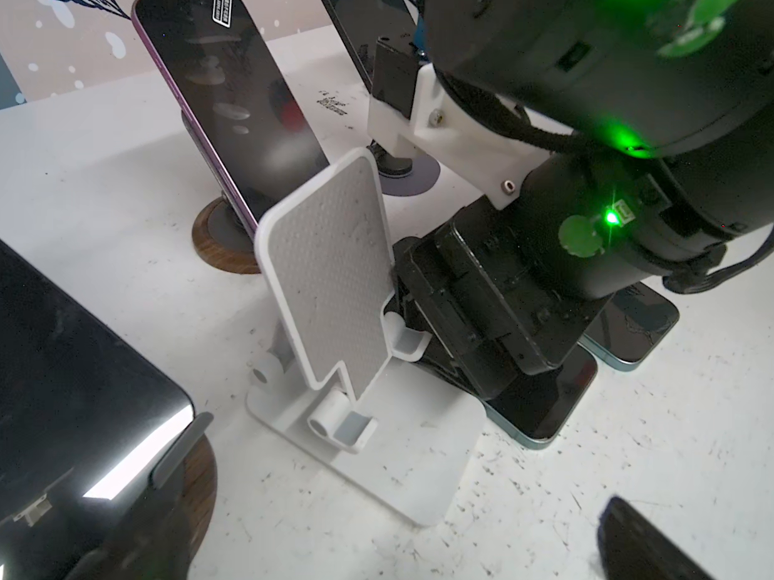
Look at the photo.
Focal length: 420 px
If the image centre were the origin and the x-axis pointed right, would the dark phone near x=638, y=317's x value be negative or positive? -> positive
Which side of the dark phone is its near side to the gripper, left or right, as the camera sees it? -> left
